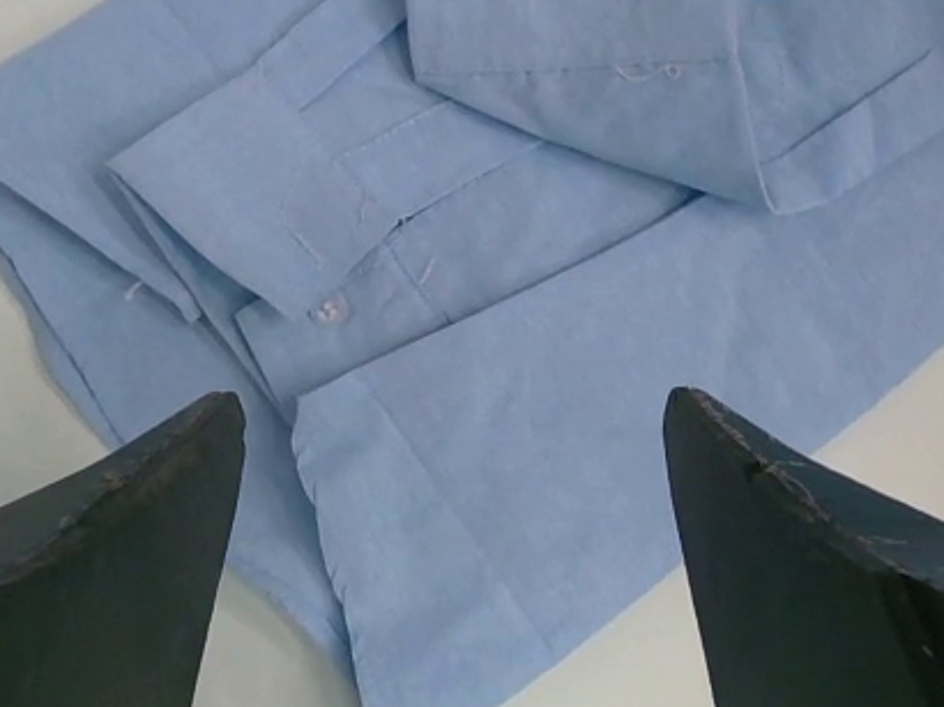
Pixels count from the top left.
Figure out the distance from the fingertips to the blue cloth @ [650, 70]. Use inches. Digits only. 6.7
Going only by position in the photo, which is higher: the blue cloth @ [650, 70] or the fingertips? the blue cloth @ [650, 70]
